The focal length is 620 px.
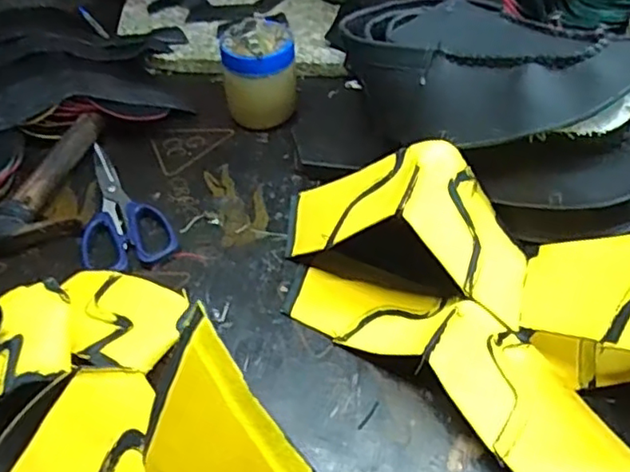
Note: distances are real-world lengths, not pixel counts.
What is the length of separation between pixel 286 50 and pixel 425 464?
0.40 metres

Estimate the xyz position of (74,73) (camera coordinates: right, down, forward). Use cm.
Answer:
(-25.2, -17.0, 64.8)

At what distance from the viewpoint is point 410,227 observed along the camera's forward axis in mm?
435

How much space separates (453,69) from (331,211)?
0.485ft

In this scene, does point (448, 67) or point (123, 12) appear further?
point (123, 12)

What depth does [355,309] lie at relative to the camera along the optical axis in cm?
49.3

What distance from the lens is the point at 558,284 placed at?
45.1cm

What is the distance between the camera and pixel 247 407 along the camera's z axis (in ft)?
0.79

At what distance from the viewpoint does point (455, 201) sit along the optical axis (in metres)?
0.46

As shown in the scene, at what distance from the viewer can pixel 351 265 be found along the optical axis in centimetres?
52.5

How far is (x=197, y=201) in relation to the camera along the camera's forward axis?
590 mm

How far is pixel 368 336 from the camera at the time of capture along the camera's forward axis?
46.8cm

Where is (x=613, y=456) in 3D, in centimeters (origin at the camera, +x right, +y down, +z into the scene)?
(19.4, 14.4, 40.5)

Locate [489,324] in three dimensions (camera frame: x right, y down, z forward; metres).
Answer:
(0.124, 0.063, 0.442)

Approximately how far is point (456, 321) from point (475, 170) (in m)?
0.12

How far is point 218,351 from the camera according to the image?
0.843ft

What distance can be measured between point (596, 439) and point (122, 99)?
0.54 metres

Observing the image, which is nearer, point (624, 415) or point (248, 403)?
point (248, 403)

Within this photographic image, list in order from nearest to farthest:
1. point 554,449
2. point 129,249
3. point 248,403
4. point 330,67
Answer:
point 248,403, point 554,449, point 129,249, point 330,67

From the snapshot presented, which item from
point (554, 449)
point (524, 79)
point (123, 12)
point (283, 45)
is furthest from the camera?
point (123, 12)

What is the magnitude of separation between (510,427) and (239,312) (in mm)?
221

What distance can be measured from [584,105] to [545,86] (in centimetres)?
3.0

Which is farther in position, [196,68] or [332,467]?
[196,68]
